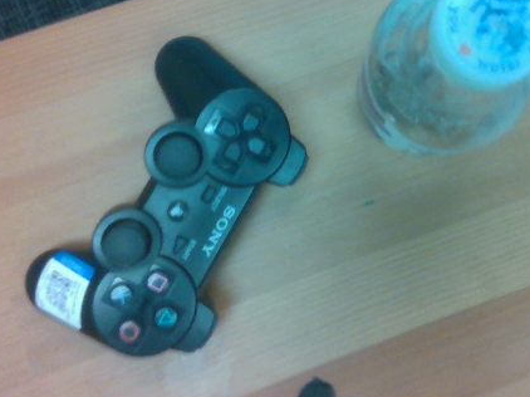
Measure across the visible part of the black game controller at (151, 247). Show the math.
Real span ≈ 14.1 cm
Edge pixels: (97, 338), (252, 82)
Span in the image = √((252 - 97)² + (338 - 82)²) = 299 px
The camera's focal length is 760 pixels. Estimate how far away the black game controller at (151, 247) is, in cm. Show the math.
Depth = focal length · real span / span in the image = 760 · 14.1 / 299 = 35.8 cm
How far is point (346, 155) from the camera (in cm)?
41.4
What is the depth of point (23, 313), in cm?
39.6
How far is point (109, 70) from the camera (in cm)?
41.1
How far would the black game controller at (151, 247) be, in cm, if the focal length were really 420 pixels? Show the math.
Depth = focal length · real span / span in the image = 420 · 14.1 / 299 = 19.8 cm
